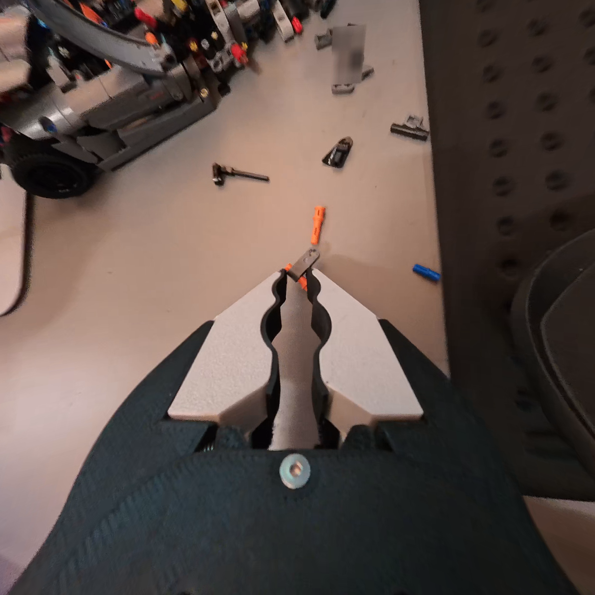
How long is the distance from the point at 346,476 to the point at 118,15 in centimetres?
27.9

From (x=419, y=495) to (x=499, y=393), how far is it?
113 mm

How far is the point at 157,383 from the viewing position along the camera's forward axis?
7.1cm

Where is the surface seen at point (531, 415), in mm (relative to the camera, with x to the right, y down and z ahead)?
(114, 57, 121)

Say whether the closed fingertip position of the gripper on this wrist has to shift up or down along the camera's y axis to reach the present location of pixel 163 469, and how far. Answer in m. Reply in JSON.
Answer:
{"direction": "down", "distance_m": 0.049}

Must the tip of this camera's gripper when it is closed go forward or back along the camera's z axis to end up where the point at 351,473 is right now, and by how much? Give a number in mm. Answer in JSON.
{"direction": "back", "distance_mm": 103}

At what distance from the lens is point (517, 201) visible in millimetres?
130

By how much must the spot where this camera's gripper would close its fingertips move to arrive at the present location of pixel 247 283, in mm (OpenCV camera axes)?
(-36, 5, 24)

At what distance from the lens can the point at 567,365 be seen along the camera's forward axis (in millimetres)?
70

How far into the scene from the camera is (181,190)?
191 millimetres

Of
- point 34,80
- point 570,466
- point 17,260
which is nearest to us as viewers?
point 570,466

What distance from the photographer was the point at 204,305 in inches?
7.09

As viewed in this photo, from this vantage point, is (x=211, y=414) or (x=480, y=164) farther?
(x=480, y=164)

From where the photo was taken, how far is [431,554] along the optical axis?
4.0cm

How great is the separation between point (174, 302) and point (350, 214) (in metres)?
0.140

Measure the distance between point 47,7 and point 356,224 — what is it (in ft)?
0.630

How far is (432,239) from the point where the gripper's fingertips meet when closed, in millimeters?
87

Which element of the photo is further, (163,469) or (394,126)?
(394,126)

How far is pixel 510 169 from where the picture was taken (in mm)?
131

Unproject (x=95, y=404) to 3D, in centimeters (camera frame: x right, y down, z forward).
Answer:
(-15.3, 8.1, 19.0)

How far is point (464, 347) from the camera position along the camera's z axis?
13.5 centimetres

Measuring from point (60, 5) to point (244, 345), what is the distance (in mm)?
201

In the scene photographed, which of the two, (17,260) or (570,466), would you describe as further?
(17,260)

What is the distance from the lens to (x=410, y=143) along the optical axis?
0.532 feet

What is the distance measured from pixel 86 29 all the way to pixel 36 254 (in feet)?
0.559

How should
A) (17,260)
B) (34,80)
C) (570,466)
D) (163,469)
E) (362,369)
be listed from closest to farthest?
(163,469) → (362,369) → (570,466) → (34,80) → (17,260)

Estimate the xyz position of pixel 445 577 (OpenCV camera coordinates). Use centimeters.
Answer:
(2.2, 4.2, 3.7)
